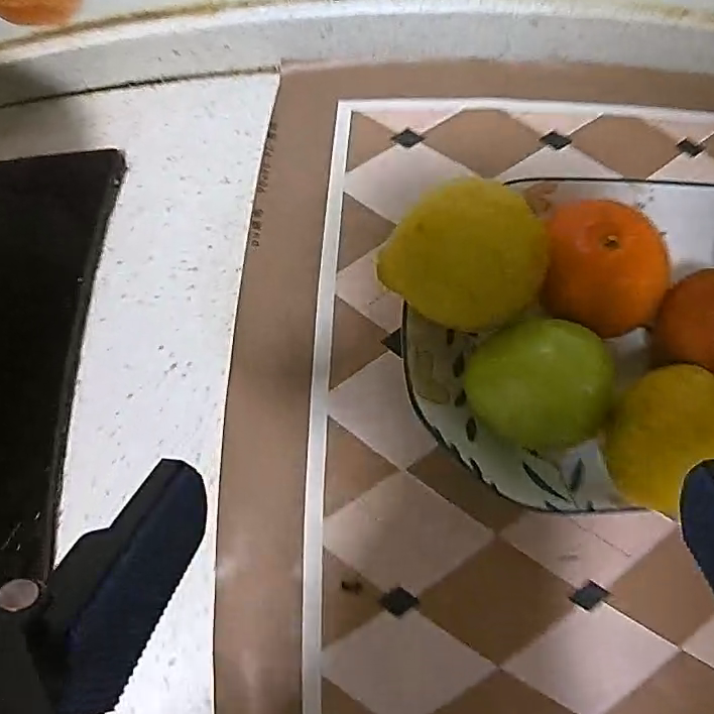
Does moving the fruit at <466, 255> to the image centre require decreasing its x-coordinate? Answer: Yes
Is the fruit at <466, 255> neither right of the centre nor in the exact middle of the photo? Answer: No
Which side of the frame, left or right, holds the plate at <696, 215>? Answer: Right
